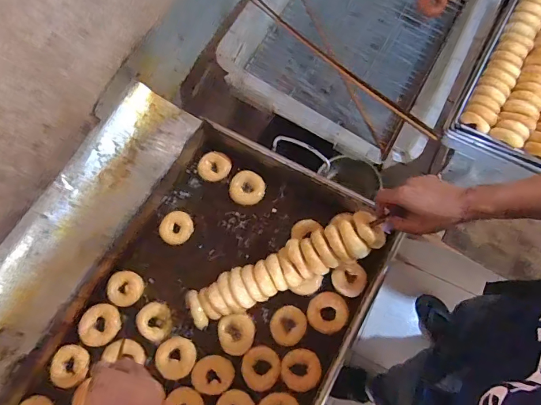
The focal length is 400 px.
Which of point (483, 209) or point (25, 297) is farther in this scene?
point (25, 297)

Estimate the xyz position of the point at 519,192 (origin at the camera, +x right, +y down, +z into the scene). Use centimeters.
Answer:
(32.7, -1.3, 50.7)

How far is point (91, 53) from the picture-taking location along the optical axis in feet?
2.236

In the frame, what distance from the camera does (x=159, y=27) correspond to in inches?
32.46

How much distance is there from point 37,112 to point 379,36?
2.622ft

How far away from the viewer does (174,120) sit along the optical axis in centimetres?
82.7

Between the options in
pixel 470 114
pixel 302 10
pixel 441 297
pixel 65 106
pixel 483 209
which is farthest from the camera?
pixel 441 297

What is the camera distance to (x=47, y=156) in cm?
68.7

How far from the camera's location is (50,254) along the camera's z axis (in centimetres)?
73.6

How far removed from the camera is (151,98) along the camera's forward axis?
2.697 ft

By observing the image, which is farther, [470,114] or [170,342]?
[470,114]

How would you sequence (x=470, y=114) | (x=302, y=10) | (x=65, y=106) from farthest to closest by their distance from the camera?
(x=302, y=10) → (x=470, y=114) → (x=65, y=106)

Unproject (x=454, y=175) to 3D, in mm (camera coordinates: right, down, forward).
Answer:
(472, -70, 998)

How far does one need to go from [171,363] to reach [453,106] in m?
0.802

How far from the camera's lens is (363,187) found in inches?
45.59

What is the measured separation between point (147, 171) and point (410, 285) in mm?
1170

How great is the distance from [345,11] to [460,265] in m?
1.046

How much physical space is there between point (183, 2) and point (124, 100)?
0.825ft

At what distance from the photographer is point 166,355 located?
2.475 ft

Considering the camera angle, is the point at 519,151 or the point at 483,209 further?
the point at 519,151

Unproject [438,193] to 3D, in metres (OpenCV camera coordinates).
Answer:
(0.246, -0.013, 0.570)

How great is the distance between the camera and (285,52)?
1.007 m

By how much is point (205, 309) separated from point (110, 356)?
0.195 meters
